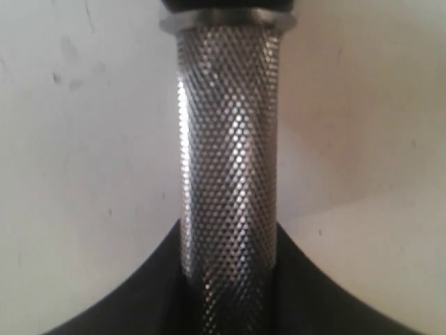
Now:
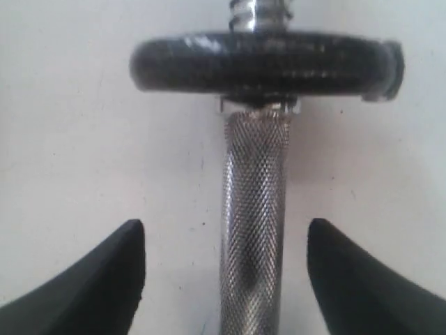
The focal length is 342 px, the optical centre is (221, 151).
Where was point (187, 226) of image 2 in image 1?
out of view
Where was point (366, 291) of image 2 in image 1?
on the gripper
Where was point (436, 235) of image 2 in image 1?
out of view
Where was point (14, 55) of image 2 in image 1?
out of view
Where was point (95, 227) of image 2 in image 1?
out of view
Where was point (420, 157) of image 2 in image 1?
[436, 278]
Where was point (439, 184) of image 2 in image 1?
out of view
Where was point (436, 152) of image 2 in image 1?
out of view
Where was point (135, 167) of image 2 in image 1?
out of view
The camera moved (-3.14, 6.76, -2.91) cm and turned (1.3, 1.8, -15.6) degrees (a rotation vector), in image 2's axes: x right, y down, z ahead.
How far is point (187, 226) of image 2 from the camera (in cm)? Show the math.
Same point in image 1: out of view, so can't triangulate
Depth ≈ 19.1 cm
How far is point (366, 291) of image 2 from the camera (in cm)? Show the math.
Same point in image 1: it moves with the camera, so can't triangulate
Depth ≈ 7.6 cm
